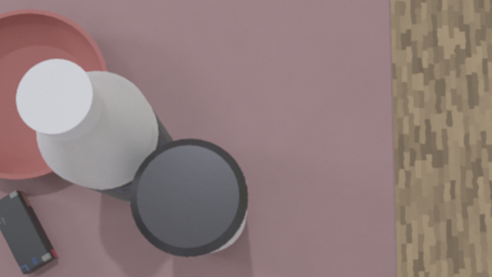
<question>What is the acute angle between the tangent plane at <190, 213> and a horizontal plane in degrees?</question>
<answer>0°.</answer>
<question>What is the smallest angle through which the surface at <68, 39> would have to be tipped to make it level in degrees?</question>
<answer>47°.</answer>
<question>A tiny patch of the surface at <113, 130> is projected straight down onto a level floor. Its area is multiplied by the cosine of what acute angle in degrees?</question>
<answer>65°.</answer>
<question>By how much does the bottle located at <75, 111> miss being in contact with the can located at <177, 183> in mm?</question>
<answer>5 millimeters.</answer>
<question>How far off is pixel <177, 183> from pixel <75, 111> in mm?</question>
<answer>54 millimeters.</answer>
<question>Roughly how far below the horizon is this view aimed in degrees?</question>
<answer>78°.</answer>
